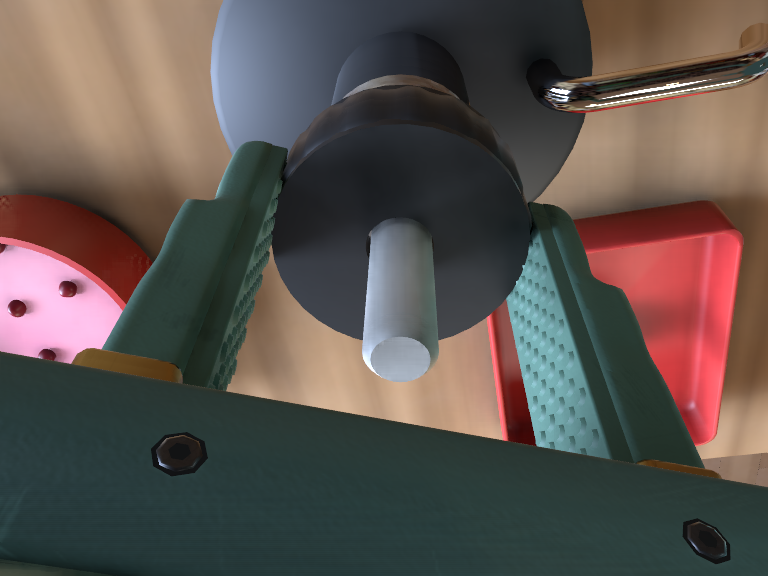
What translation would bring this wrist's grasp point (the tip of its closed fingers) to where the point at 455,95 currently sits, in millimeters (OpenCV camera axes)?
(15, -32, 19)

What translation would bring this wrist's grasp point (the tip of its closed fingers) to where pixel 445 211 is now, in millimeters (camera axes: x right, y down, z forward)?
(9, 2, -17)

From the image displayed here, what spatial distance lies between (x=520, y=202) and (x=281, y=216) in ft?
0.159

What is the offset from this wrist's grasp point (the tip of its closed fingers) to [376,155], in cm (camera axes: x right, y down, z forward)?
(-0.5, -0.8, -2.4)

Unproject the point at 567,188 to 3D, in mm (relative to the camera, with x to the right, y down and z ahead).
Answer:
(98, -53, 355)

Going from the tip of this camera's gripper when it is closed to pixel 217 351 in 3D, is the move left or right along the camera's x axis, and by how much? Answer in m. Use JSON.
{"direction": "left", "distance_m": 0.026}

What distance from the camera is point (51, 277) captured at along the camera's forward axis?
1.177 feet

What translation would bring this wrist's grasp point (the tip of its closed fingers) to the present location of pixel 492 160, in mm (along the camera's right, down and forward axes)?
(17, -7, -24)

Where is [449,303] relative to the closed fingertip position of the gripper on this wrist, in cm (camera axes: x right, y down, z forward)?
(1.1, 2.1, -0.3)

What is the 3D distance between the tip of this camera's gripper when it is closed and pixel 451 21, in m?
0.081

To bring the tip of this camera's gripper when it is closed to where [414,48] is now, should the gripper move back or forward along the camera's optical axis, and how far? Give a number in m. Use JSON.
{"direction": "forward", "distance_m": 0.037}

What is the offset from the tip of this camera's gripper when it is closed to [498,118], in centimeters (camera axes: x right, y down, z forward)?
(3.4, -3.8, 6.6)

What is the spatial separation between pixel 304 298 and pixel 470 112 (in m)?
0.054

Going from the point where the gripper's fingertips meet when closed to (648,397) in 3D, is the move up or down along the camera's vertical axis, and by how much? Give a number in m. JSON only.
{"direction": "down", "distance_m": 0.034}

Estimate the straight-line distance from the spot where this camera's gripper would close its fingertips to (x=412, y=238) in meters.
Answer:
0.022

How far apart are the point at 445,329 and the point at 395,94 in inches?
2.08

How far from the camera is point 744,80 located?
182 mm

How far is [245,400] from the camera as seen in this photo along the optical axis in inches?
2.58

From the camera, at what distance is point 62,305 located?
0.370m

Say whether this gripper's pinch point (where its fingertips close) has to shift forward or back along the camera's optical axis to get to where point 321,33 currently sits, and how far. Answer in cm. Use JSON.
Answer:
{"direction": "forward", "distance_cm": 5.1}
